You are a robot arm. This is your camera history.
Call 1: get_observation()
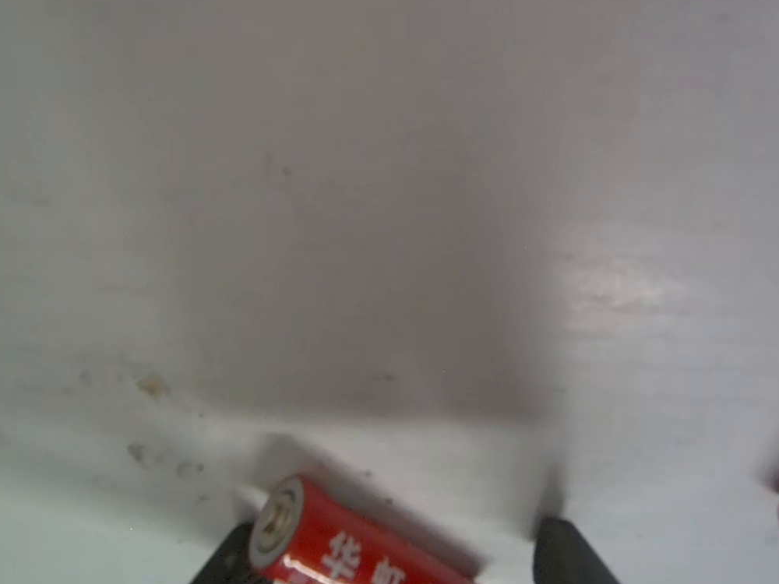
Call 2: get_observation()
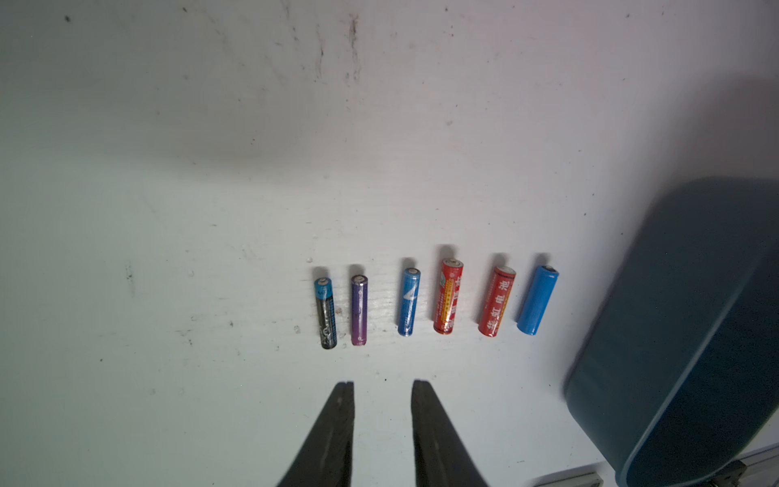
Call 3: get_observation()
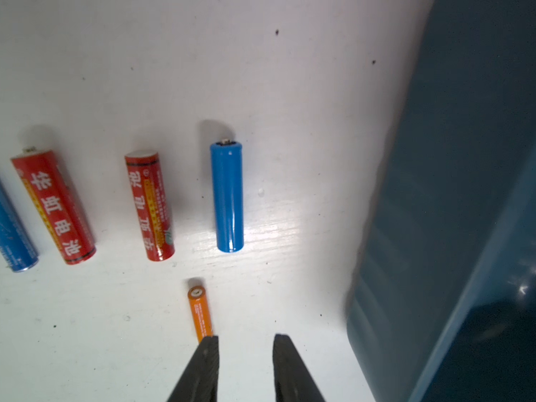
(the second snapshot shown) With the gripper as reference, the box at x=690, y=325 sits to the right.
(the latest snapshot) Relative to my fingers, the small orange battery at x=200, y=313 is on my left.
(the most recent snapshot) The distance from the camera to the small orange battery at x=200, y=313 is 5 in.
